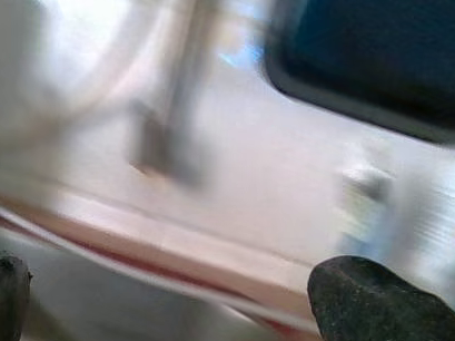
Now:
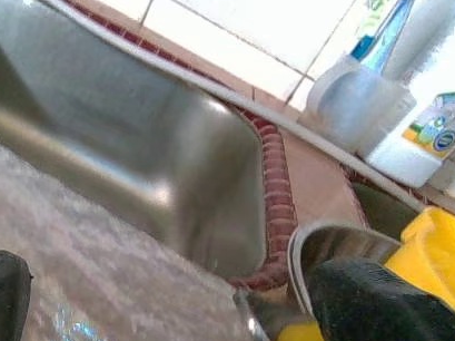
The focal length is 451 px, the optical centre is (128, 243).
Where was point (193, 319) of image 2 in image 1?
out of view
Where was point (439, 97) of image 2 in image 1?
[444, 274]
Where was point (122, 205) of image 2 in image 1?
out of view
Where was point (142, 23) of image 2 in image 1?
[150, 243]
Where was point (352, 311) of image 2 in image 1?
on the gripper
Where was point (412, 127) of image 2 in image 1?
hidden
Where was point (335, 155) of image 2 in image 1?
out of view
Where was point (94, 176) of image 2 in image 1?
out of view
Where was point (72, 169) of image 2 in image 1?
out of view
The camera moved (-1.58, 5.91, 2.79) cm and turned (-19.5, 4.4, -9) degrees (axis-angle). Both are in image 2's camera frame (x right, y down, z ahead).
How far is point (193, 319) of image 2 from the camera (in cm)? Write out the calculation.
Match in image 1: out of view, so can't triangulate
Estimated depth ≈ 13.7 cm
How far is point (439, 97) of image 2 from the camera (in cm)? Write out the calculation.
Match in image 1: (444, 274)
Lens distortion: small
Corrected for the turn = (444, 274) rotated by (19.5, -4.4, 9) degrees = (403, 166)
Disparity in y = 166 − 97 = 69 px
Pixels from centre = 166 − 243 = -77 px
Depth = (focal length × move down − pixels from centre × move ahead) ÷ disparity = (451 × 5.91 − (-77) × 2.79) ÷ 69 = (2665.41 − (-214.83)) ÷ 69 = 2880.24 ÷ 69 = 41.7 cm
